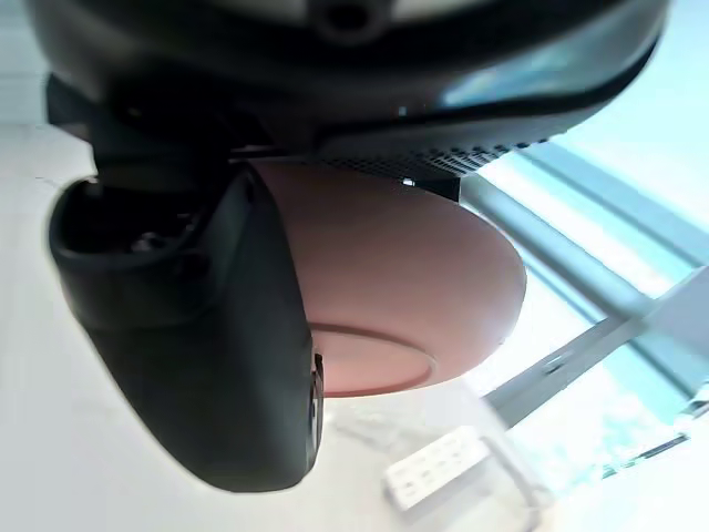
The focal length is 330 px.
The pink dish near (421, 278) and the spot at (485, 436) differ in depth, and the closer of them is the pink dish near (421, 278).
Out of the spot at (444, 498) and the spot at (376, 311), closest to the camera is the spot at (376, 311).
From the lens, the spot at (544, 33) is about 4.0 cm away.
